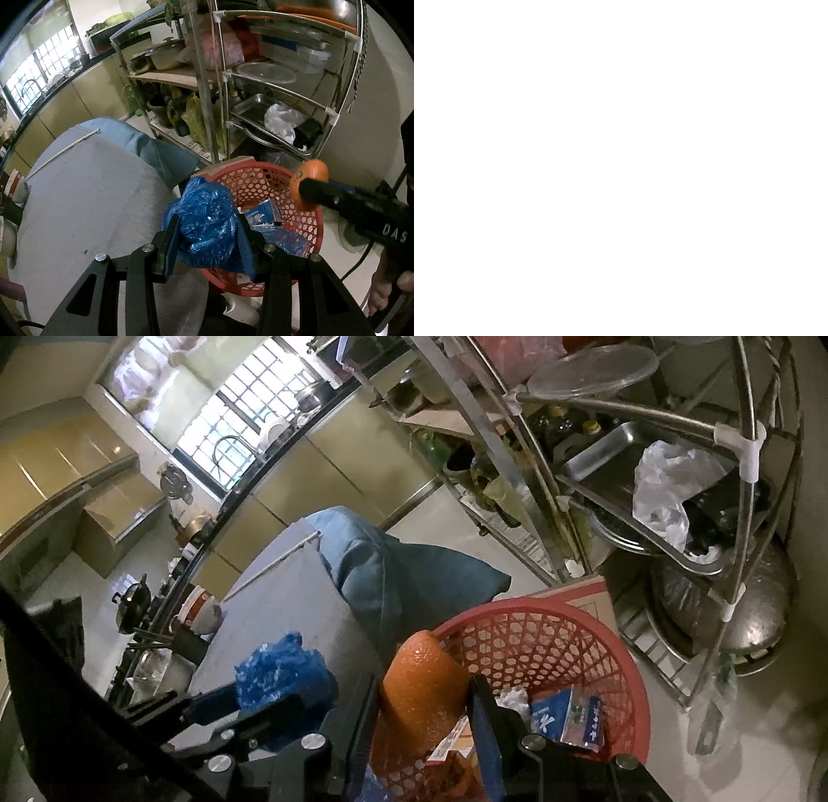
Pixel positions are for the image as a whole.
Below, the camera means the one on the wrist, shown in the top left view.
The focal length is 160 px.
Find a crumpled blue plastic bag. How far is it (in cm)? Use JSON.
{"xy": [207, 219], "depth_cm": 10.5}
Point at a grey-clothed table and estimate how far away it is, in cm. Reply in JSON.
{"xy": [90, 194], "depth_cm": 25.0}
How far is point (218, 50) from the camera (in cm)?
31.9
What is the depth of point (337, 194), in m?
0.089
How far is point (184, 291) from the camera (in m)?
0.199
